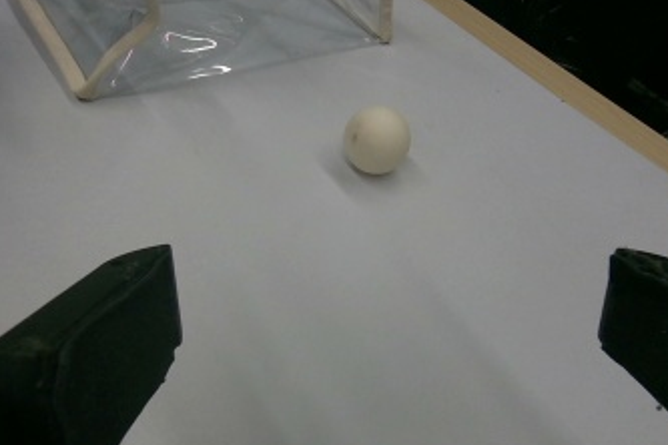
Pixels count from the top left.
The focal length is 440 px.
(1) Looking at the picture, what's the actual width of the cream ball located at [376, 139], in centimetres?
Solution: 3.8 cm
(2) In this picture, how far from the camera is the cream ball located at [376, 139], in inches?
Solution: 9.5 in
